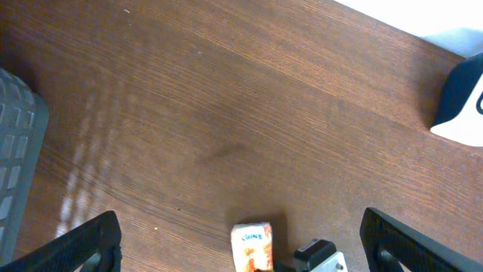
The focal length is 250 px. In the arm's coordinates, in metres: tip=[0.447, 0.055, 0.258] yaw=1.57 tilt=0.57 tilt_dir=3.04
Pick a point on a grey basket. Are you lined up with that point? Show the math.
Grey basket: at (24, 112)
Where the gripper would land: (228, 180)
Error right in the picture ≈ -0.249 m
Error up in the picture ≈ 0.082 m
Picture right, in the arm's axes = (cos(yaw), sin(yaw)) = (cos(1.57), sin(1.57)) = (0.001, 1.000)
Picture up, in the arm's axes = (-sin(yaw), cos(yaw)) = (-1.000, 0.001)
Move = error right × picture right + error up × picture up = -0.249 × (0.001, 1.000) + 0.082 × (-1.000, 0.001) = (-0.082, -0.249) m
Target = tip + move = (0.447, 0.055) + (-0.082, -0.249) = (0.365, -0.194) m
Distance to move = √((-0.082)² + (-0.249)²) = 0.262 m
Lined up (within 0.02 m)? 0.262 ≥ 0.02, so no
